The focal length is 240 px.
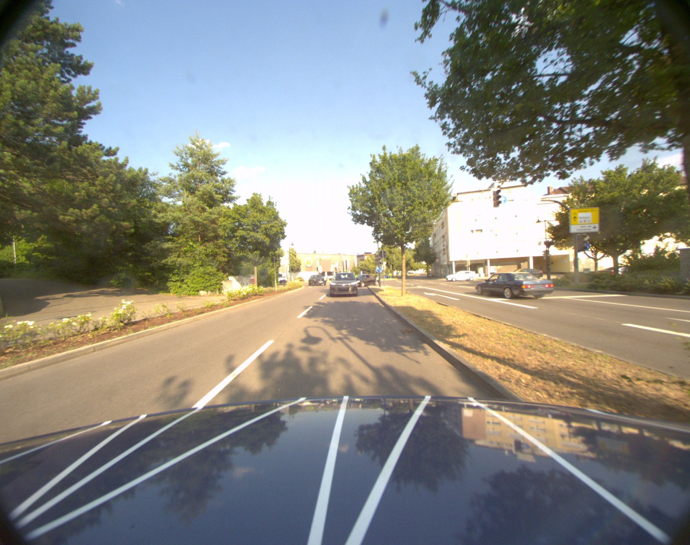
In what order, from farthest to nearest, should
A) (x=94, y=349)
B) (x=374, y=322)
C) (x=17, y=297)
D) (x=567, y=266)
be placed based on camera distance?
(x=567, y=266) → (x=17, y=297) → (x=374, y=322) → (x=94, y=349)

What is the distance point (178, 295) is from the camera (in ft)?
51.9

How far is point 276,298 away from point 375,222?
9080mm

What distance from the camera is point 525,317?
27.2ft

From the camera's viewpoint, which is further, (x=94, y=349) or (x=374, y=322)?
(x=374, y=322)

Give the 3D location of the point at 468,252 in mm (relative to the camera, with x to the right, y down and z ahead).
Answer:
(20525, -3785, 40834)

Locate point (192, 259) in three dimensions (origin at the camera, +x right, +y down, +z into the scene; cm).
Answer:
(-984, -100, 1545)

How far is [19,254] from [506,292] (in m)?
41.0

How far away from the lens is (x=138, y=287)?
63.0 feet

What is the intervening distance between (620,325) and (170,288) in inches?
880

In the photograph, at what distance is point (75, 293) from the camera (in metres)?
15.1

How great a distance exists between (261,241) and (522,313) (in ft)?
44.7

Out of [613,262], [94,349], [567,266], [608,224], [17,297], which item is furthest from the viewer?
[567,266]

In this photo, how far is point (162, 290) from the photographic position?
18.0 m

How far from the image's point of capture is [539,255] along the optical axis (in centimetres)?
4253

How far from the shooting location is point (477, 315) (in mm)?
8735

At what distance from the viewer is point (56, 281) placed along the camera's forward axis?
20053 mm

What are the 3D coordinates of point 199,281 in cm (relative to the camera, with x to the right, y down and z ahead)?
(-984, 43, 1622)

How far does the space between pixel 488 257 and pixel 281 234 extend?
1425 inches

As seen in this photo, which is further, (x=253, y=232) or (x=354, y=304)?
(x=253, y=232)

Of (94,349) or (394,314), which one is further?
(394,314)

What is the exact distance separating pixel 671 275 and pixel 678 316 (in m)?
9.56

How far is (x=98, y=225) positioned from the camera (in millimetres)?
10946
